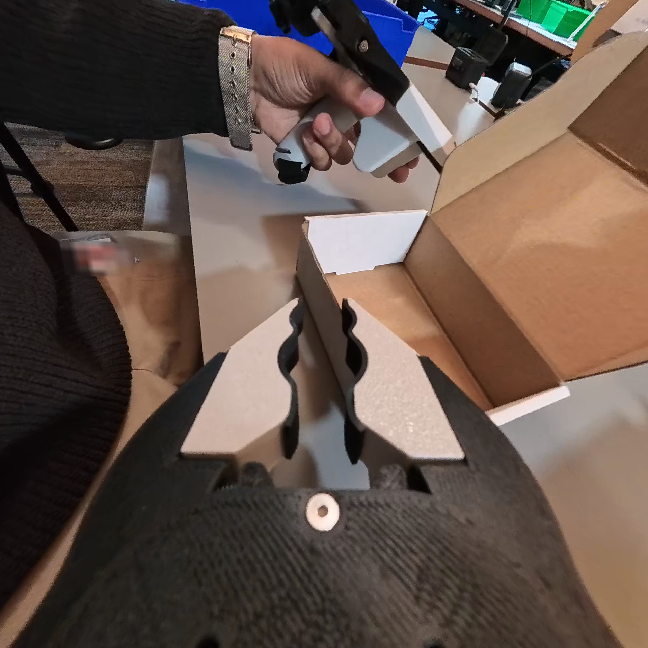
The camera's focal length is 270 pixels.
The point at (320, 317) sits 18.7 centimetres from the camera.
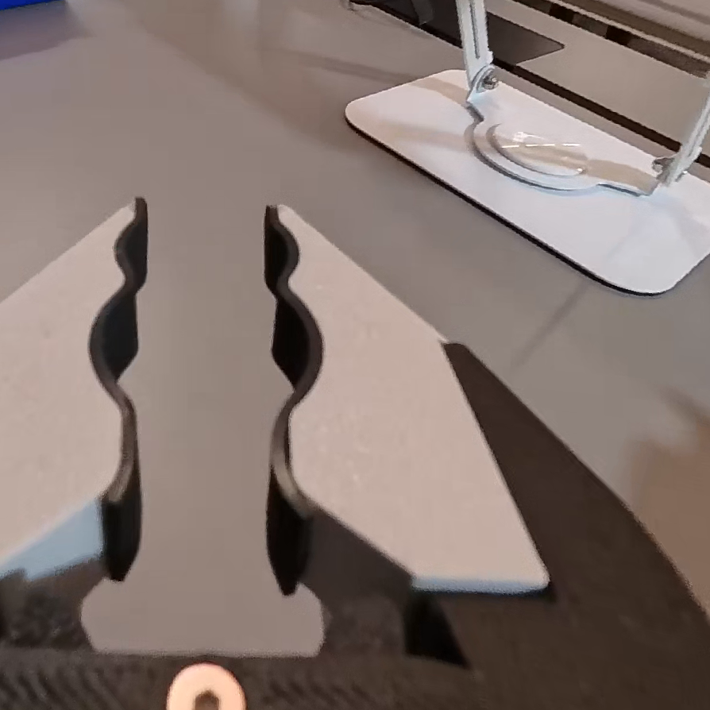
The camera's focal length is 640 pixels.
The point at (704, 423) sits 32.6 centimetres from the camera.
